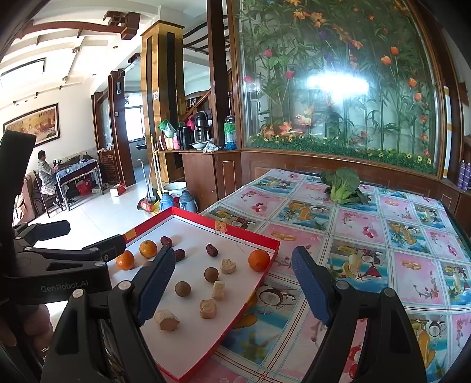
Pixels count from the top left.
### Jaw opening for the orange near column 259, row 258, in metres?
0.03 metres

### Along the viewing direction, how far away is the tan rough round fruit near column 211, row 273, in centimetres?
24 centimetres

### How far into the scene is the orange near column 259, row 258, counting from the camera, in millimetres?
262 millimetres

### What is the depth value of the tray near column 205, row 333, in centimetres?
17 centimetres

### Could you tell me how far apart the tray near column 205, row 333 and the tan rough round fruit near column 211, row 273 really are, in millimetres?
90 millimetres

